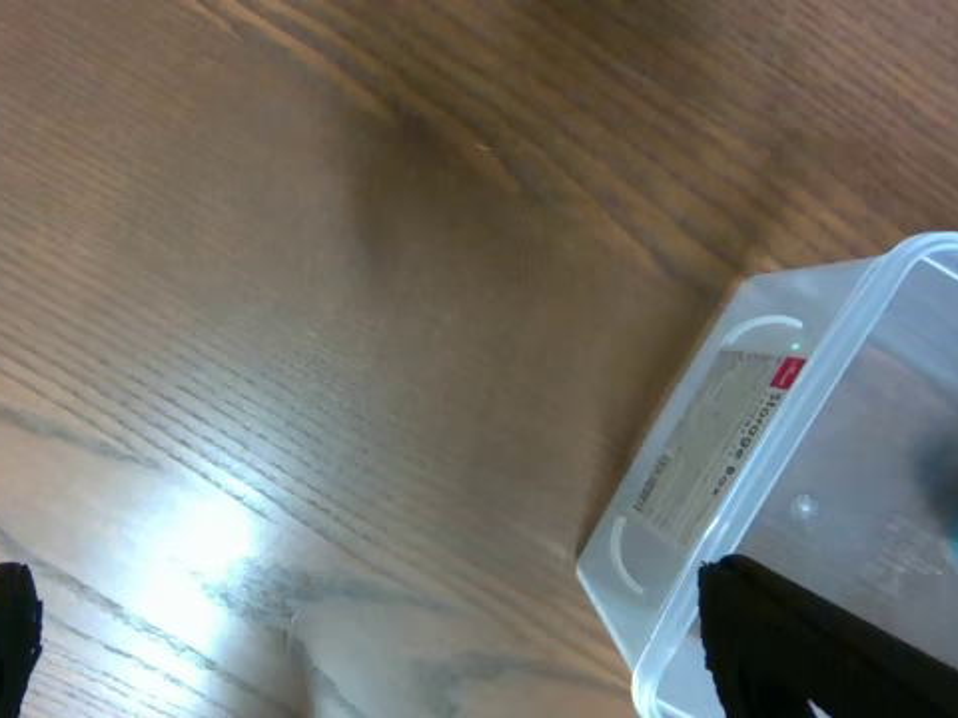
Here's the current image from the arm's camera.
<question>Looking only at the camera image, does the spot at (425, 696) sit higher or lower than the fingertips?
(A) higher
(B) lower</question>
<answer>(B) lower</answer>
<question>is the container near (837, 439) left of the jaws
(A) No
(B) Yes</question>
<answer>(A) No</answer>
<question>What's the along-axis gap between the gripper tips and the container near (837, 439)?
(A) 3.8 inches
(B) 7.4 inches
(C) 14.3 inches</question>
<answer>(B) 7.4 inches</answer>
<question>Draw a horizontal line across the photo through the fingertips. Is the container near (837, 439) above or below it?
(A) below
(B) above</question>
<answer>(B) above</answer>
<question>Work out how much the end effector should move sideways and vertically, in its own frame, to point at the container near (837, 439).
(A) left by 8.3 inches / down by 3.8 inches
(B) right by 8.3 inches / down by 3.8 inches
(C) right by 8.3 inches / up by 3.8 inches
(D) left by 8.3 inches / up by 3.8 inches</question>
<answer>(B) right by 8.3 inches / down by 3.8 inches</answer>
